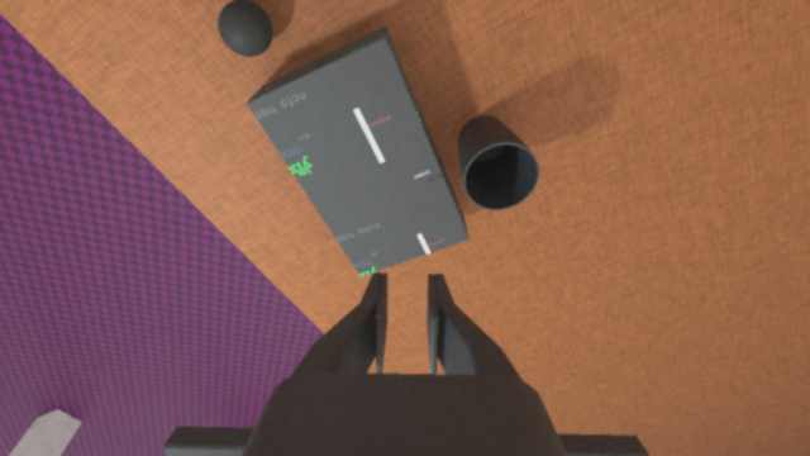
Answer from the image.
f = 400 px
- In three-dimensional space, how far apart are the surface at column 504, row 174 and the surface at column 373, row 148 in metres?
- 0.132 m
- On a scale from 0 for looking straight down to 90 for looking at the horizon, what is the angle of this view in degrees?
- 35 deg
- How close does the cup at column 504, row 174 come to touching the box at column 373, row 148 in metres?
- 0.017 m
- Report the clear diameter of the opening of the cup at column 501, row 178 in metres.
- 0.062 m
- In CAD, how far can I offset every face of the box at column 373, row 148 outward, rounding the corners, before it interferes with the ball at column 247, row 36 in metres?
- 0.025 m
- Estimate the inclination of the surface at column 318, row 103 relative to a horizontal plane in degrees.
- 0 deg
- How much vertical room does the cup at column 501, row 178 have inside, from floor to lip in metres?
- 0.083 m
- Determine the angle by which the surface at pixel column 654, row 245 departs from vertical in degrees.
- 90 deg
